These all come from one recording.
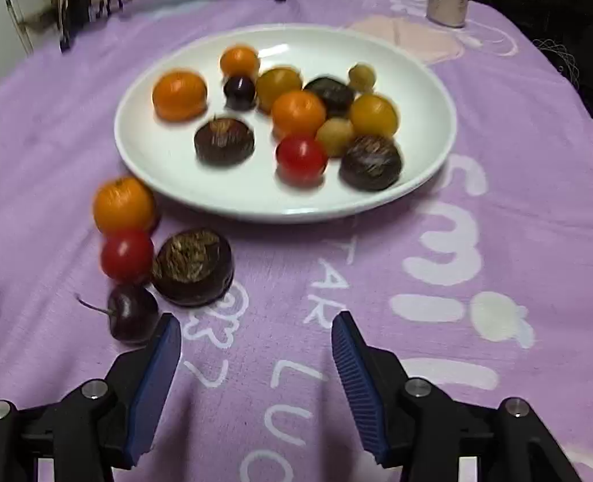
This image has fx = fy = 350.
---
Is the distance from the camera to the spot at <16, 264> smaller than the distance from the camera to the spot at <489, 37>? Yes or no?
yes
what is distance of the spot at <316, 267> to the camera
19.3 centimeters
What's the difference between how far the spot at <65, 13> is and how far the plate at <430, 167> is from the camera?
21.1 centimeters
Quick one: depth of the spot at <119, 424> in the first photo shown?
6.5 centimeters
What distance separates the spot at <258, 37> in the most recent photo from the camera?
31.4 centimeters
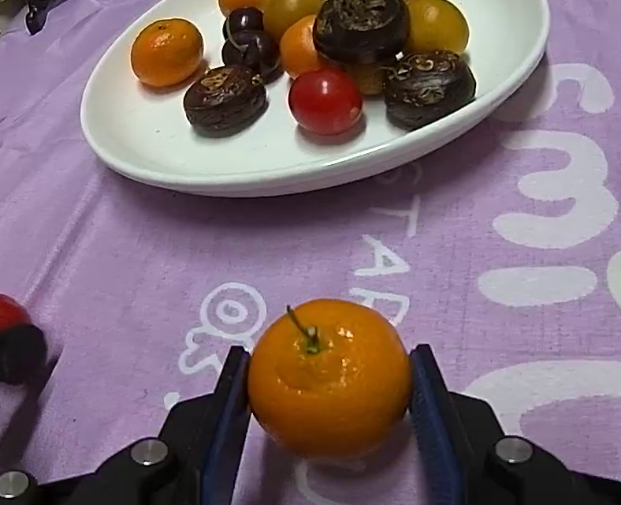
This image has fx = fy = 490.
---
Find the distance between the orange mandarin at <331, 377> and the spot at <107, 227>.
16.2 centimeters
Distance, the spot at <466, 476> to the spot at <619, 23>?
27.2 centimeters
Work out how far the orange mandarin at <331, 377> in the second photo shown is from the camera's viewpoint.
10.1 centimeters
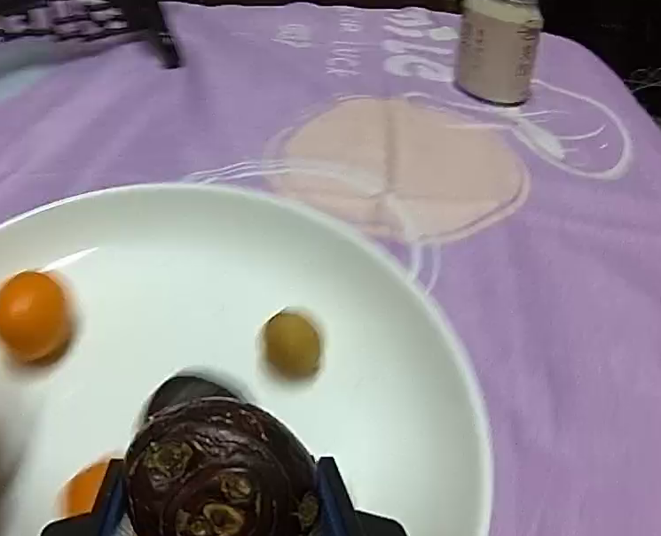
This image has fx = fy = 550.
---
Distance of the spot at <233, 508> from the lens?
9.0 centimeters
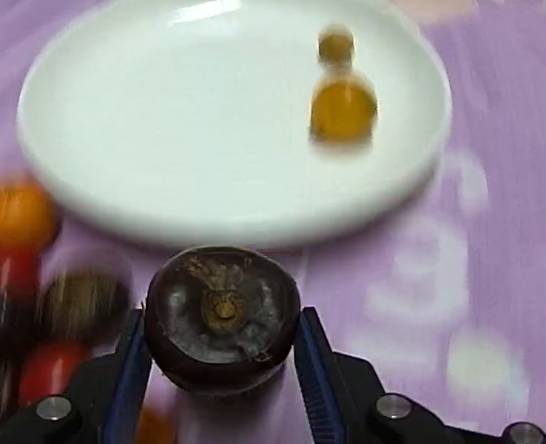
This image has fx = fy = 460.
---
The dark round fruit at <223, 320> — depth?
10.7 centimeters
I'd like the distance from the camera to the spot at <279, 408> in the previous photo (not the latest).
20.1 centimeters
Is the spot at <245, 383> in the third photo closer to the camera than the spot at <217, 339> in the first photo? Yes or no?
no
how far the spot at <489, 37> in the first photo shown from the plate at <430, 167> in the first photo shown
40.9 centimeters
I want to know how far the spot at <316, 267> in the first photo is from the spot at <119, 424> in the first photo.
14.1 centimeters
